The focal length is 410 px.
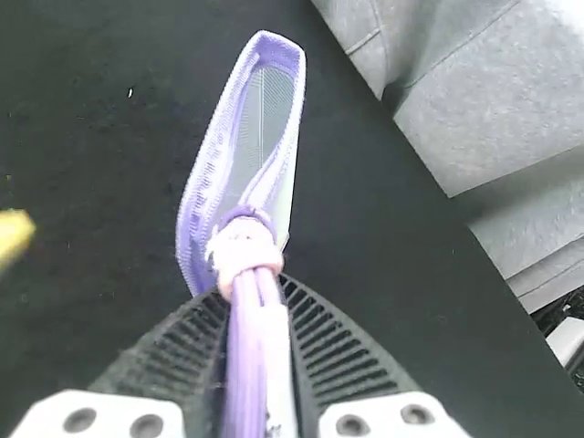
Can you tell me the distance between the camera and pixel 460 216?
48.1 cm

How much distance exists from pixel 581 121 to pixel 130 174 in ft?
1.464

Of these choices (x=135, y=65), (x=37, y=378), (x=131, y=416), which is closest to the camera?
(x=131, y=416)

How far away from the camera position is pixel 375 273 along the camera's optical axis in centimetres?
41.5

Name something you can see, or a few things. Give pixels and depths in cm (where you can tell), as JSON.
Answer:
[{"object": "pink bead", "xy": [244, 251], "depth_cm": 11.8}, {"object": "pouch", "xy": [239, 164]}]

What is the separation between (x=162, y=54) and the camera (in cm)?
43.7

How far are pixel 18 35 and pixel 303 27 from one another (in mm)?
312

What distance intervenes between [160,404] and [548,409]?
1.579ft

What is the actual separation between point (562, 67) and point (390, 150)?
0.186 m

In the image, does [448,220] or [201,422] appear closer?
[201,422]

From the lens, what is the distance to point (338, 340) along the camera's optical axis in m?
0.098

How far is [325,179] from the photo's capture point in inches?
17.30

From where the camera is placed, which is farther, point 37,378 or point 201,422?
point 37,378

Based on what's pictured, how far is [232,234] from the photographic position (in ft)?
0.417

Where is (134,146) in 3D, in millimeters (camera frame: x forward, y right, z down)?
(386, -142, -64)

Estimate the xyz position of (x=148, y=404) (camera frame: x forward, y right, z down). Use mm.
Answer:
(74, -25, 34)

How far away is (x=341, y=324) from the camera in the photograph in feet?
0.337

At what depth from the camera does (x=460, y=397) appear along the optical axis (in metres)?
0.395
